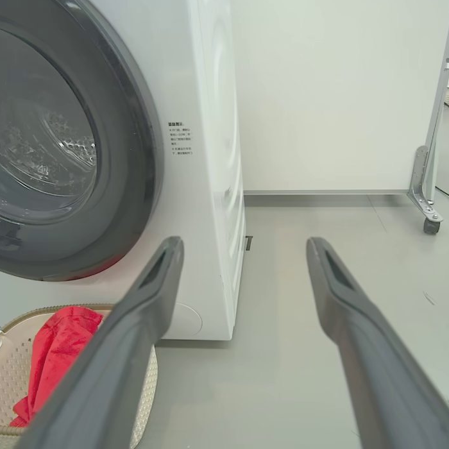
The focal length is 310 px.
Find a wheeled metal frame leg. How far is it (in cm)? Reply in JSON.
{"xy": [433, 219], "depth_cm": 95.7}
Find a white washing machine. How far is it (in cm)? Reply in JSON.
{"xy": [40, 97], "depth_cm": 44.5}
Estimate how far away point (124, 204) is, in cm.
45.9
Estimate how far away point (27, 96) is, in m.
0.45
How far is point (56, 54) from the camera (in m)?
0.38
